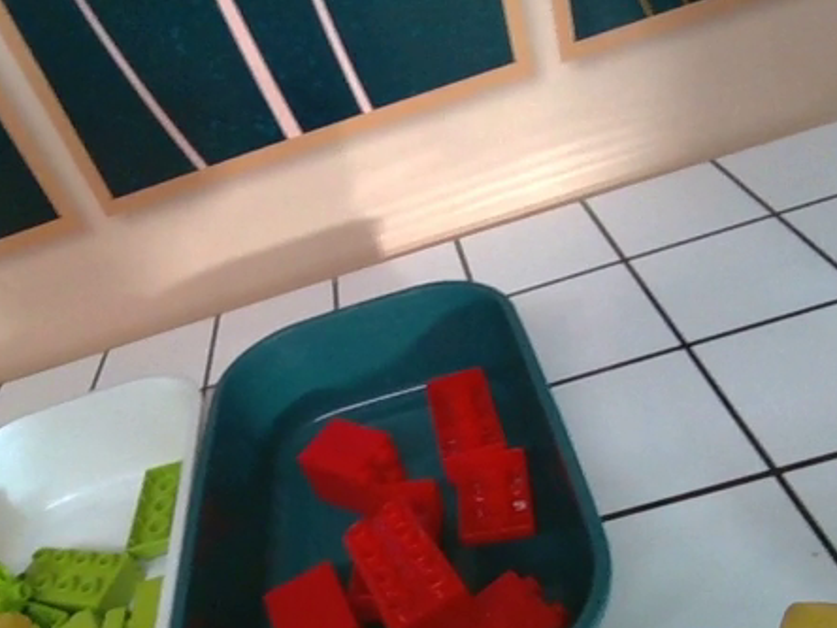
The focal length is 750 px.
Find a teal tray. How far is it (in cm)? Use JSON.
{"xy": [349, 314], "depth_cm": 41.7}
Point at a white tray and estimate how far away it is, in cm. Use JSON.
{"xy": [48, 464], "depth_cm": 44.9}
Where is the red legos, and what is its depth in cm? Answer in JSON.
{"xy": [415, 559], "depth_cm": 28.8}
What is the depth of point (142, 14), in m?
0.479
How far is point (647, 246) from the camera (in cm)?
49.5
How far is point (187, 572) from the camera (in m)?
0.298
